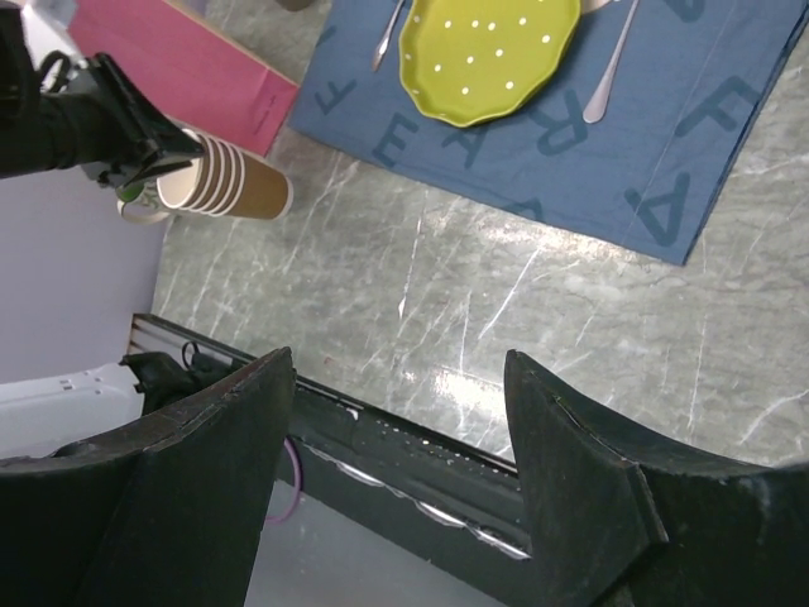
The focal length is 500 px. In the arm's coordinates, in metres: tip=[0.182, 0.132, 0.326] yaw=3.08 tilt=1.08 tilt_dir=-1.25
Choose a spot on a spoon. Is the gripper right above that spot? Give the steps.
Spoon: at (597, 108)
Going straight down, the gripper lands at: (631, 350)
Gap right in the picture ≈ -0.020 m
Gap up in the picture ≈ 0.211 m
Picture right, in the arm's axes = (cos(yaw), sin(yaw)) = (cos(3.08), sin(3.08)) = (-0.998, 0.062)
Picture up, in the arm's axes = (-sin(yaw), cos(yaw)) = (-0.062, -0.998)
Move = gap right × picture right + gap up × picture up = -0.020 × (-0.998, 0.062) + 0.211 × (-0.062, -0.998) = (0.007, -0.212) m
New position = tip + move = (0.182, 0.132) + (0.007, -0.212) = (0.189, -0.080) m
Distance to move = √(0.007² + (-0.212)²) = 0.212 m
Lined up (within 0.02 m)? 0.212 ≥ 0.02, so no
